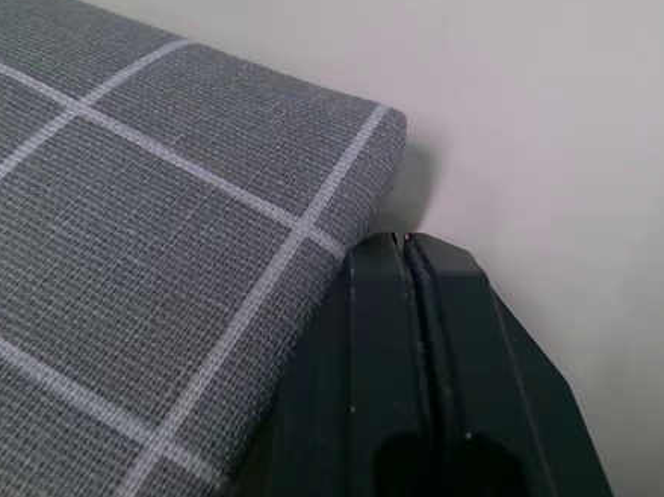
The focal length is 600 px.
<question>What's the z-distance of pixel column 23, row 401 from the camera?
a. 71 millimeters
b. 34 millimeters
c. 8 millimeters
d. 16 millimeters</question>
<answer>a. 71 millimeters</answer>
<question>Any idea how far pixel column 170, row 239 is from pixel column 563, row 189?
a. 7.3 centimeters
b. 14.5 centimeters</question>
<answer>a. 7.3 centimeters</answer>
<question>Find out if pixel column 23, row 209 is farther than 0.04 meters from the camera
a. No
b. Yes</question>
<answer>b. Yes</answer>
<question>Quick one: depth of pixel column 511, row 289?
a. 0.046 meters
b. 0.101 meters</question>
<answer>b. 0.101 meters</answer>
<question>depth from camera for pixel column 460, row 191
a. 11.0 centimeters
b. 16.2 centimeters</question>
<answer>a. 11.0 centimeters</answer>
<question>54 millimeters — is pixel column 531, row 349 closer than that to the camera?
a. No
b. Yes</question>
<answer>a. No</answer>
